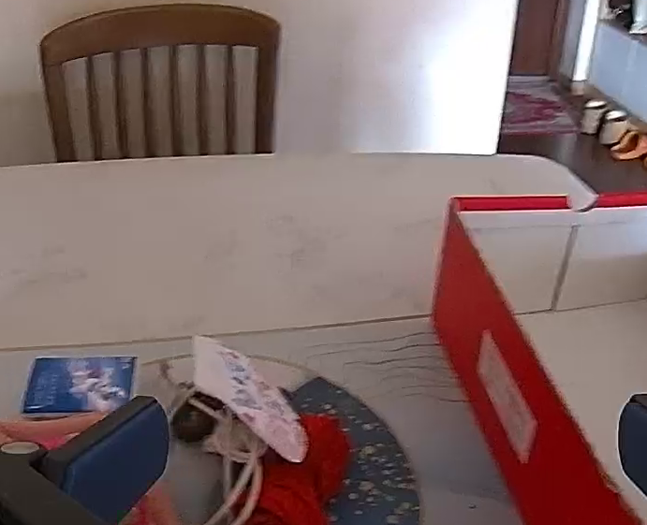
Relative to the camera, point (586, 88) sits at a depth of 2860 mm.
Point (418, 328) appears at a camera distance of 530 mm.
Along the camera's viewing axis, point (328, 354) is 505 mm out.
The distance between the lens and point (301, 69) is 1490 mm.
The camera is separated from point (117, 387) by 422 mm.
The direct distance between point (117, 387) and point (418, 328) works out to 230 mm.
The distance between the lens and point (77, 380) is 426 mm.
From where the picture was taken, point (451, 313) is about 483 mm away.
